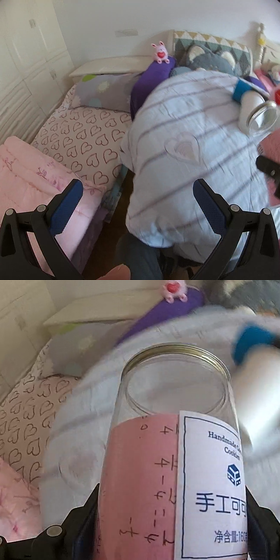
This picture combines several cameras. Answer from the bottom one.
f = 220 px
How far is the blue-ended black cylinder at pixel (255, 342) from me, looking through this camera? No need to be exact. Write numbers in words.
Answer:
twenty-two centimetres
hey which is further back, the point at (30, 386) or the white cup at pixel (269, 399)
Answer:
the point at (30, 386)
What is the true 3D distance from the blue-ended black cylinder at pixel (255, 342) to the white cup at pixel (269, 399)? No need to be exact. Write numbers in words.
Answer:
nine centimetres
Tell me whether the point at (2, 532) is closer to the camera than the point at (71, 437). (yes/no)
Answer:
no
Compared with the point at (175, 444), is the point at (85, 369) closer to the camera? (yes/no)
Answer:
no
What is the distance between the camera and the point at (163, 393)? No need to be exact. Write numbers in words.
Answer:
nine centimetres
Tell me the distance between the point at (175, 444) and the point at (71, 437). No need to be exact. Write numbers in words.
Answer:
twenty-two centimetres
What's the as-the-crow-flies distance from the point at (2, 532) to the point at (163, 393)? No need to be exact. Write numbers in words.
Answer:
sixty-one centimetres
